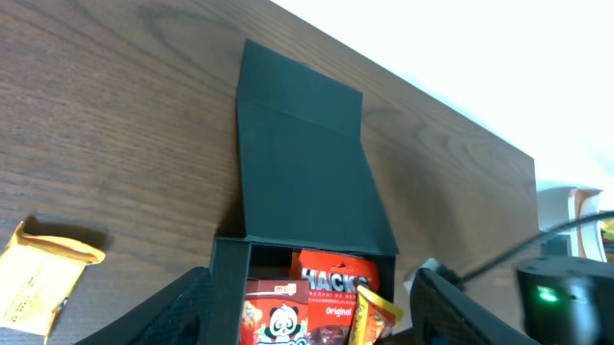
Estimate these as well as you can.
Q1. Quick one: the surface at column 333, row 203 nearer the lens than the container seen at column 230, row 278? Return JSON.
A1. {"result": false}

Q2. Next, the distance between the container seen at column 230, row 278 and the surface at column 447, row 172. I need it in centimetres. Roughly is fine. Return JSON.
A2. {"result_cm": 49}

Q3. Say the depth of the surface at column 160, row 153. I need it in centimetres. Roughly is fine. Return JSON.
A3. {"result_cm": 31}

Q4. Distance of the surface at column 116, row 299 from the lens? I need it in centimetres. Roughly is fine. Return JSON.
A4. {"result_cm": 28}

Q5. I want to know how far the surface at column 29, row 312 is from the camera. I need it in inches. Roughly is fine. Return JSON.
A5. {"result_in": 9}

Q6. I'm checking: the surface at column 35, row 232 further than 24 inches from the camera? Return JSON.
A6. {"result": false}

